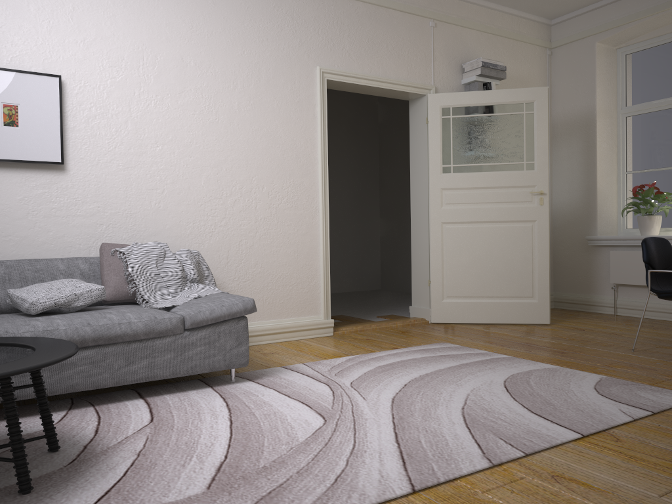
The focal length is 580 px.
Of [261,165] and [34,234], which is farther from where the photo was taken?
[261,165]

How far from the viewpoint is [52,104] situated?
3.74 metres

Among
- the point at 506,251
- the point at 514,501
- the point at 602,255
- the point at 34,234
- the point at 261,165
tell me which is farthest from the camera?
the point at 602,255

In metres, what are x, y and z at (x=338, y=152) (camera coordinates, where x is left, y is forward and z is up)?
(0.32, 8.93, 1.54)

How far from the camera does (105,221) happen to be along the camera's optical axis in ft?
13.1

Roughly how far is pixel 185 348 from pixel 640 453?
2.22 metres

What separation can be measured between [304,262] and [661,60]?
4.20 meters

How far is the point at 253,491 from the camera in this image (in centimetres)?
190

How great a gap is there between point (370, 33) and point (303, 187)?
1556 mm

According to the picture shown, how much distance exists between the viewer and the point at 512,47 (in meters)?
6.17

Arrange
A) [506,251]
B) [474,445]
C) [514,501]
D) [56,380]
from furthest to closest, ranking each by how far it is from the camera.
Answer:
[506,251] → [56,380] → [474,445] → [514,501]

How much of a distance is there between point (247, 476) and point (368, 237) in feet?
24.0

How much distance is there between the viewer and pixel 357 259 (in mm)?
9155

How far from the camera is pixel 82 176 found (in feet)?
12.8

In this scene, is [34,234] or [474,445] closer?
[474,445]

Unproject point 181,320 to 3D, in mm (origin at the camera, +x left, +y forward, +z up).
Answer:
(955, 3122, -365)

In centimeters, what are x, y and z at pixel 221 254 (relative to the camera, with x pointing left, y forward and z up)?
(105, 444, -1)

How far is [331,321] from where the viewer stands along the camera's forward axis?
494cm

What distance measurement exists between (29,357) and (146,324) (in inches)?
39.5

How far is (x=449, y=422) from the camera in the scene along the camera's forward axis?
8.46 ft

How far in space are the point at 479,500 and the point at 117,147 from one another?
335 cm

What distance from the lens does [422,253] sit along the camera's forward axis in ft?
18.5

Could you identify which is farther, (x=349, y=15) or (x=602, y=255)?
(x=602, y=255)
